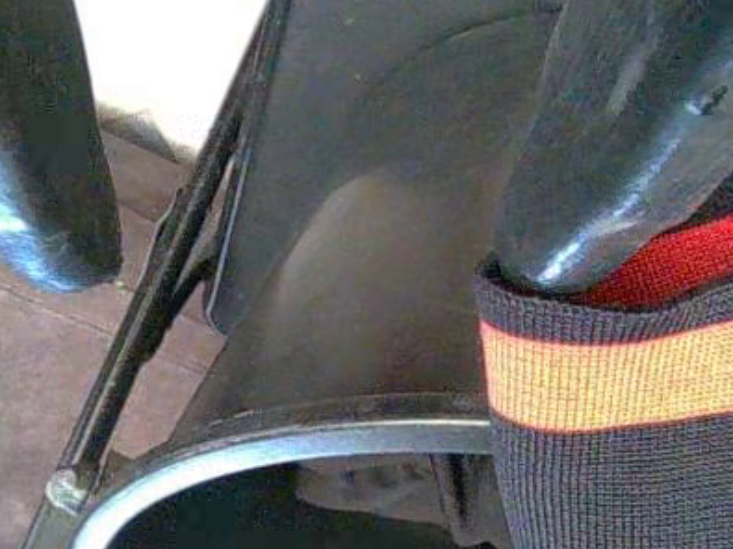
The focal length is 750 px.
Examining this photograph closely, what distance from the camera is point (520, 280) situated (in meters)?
0.09

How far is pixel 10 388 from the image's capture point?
2.094ft

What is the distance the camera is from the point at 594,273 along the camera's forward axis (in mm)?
84

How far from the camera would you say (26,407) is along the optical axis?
634 millimetres
